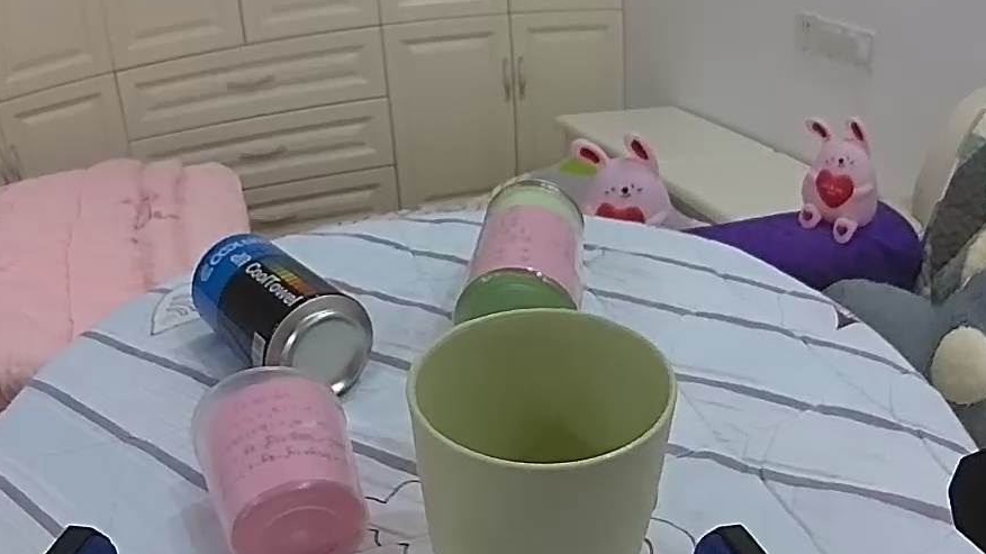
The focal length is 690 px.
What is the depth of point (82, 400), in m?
0.387
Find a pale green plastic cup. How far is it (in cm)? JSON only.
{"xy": [543, 477], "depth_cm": 16.9}
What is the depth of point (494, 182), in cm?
223.3
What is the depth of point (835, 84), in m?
1.196
